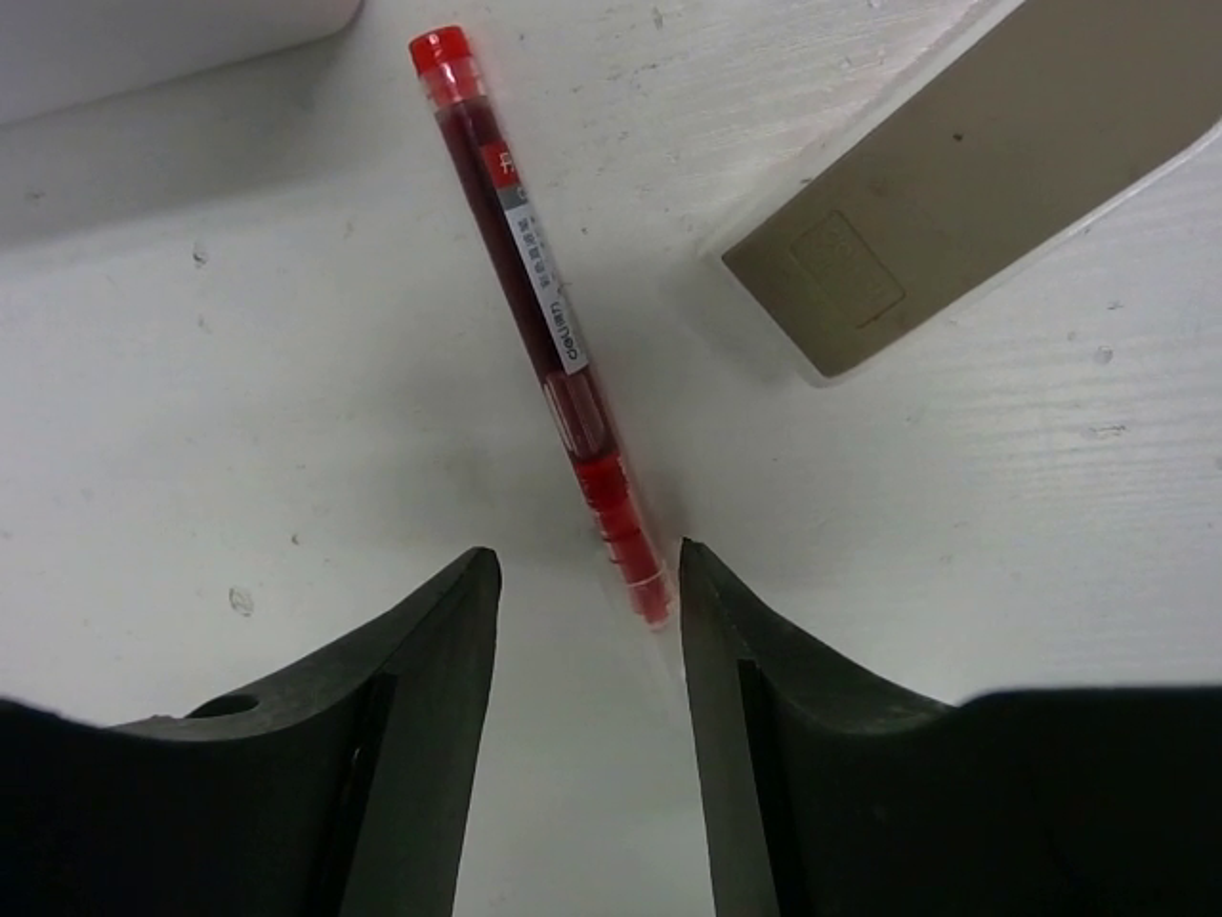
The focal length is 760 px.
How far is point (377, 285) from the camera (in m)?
0.143
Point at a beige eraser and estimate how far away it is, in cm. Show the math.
Location: (955, 191)
Opposite edges: (936, 77), (1044, 239)
Size in pixels = √((1044 − 936)² + (239 − 77)²) = 195 px
Actual size ≈ 2.3 cm
Depth = focal length × actual size / size in pixels = 760 × 2.3 / 195 = 9.0 cm
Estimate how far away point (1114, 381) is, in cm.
12.9
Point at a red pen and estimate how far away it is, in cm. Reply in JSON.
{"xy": [543, 316], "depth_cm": 13.4}
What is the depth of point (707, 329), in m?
0.136
